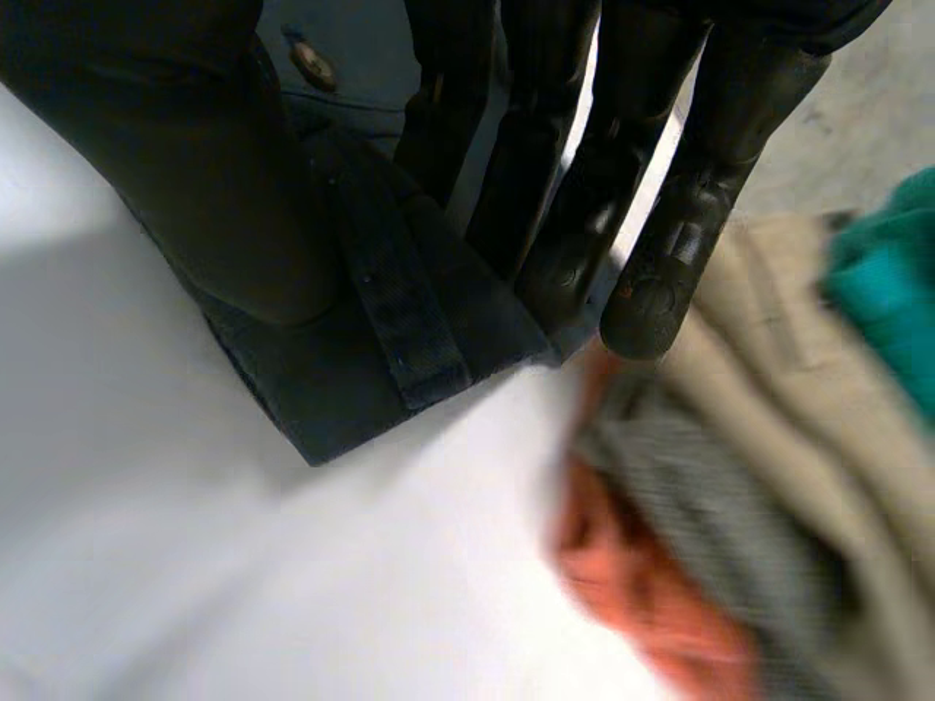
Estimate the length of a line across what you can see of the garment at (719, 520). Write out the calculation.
True span: about 12.5 cm
Endpoints: (612, 379), (819, 651)
Span in pixels = sqrt((819 - 612)^2 + (651 - 379)^2) = 342 px
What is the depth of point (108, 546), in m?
0.148
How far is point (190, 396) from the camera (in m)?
0.165
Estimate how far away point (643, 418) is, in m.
0.217
